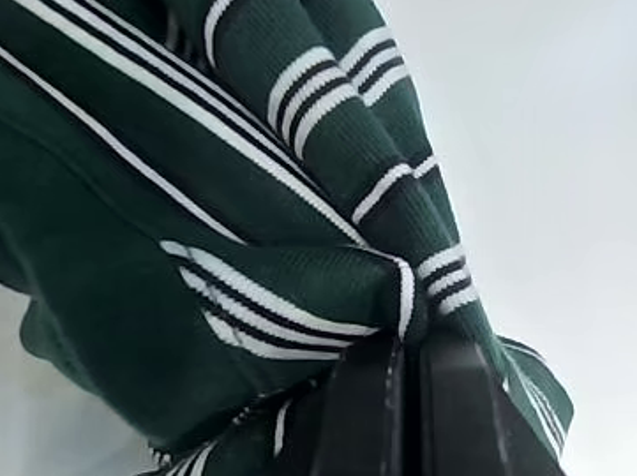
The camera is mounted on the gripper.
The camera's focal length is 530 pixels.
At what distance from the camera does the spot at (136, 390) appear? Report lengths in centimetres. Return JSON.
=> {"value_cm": 10.2}
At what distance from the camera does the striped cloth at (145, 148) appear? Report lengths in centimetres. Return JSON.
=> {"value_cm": 10.6}
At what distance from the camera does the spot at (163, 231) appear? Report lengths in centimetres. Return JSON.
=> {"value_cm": 10.2}
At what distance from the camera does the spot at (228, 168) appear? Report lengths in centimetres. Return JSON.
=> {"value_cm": 10.0}
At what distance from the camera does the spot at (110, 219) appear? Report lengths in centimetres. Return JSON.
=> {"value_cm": 10.5}
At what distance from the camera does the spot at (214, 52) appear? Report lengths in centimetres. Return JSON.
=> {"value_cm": 10.3}
